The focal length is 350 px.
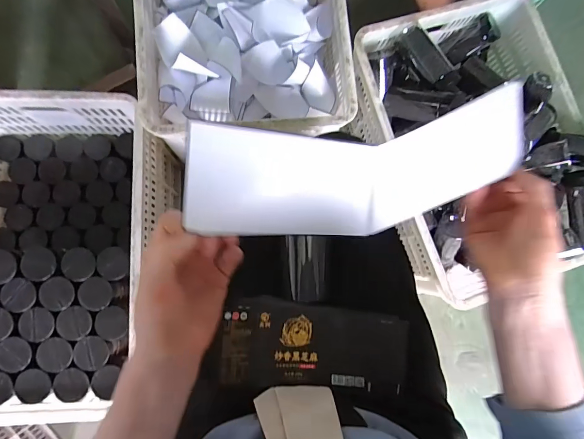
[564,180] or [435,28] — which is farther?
[435,28]

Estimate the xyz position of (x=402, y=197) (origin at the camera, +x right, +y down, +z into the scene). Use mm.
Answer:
(105, -21, 335)

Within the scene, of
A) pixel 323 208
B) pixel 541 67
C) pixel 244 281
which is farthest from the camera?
pixel 541 67

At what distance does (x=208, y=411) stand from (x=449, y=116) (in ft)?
1.297

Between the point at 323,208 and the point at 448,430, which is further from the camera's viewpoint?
the point at 448,430

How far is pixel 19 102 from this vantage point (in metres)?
0.680

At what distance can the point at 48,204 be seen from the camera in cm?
81.6

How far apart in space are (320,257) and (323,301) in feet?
0.183

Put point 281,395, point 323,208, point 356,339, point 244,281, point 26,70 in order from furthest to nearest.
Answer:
1. point 26,70
2. point 244,281
3. point 356,339
4. point 281,395
5. point 323,208

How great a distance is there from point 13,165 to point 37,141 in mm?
76

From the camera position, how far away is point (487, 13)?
0.794 m

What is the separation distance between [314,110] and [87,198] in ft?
1.839

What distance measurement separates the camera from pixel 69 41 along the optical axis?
3.408 ft

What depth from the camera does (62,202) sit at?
0.820m

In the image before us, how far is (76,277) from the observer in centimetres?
67.2

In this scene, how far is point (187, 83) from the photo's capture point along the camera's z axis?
28.83 inches

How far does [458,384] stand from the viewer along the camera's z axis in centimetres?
100.2

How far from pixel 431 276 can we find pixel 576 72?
114.2cm

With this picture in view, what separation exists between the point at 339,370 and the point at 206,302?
0.643 ft

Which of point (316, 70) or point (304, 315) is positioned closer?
point (304, 315)

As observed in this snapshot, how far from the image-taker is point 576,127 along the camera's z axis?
74.6cm

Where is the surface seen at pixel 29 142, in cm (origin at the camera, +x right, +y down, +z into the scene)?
(-61.5, -18.0, 82.8)

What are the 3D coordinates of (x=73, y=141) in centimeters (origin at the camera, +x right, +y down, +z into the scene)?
(-51.7, -18.6, 83.7)
